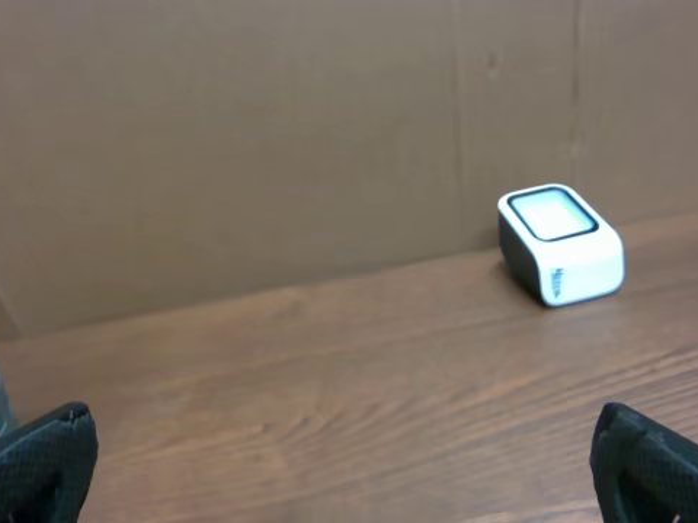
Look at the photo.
Question: what's the real distance point (x=671, y=318) to point (x=195, y=223)
In cm, please.
Answer: 53.6 cm

Question: Find which of point (x=671, y=318) and point (x=275, y=131) lies farther from the camera.
Answer: point (x=275, y=131)

Question: Tell me the distance from the viewpoint to point (x=605, y=362). In cm, please.
Answer: 40.1 cm

Question: How far apart, point to point, are point (x=663, y=333) and point (x=474, y=140) in cm?
Answer: 29.4 cm

Question: What's nearer the camera in this picture, point (x=655, y=77) or point (x=663, y=333)?
Answer: point (x=663, y=333)

Question: Tell me the distance from the camera to point (x=474, y=140). In cm, please.
Answer: 58.2 cm

Question: I want to know how far point (x=195, y=223) is from the camera. In cm, please.
Answer: 61.1 cm

Question: How far is it from point (x=275, y=131) over to point (x=655, y=77) in cm?
Answer: 45.4 cm

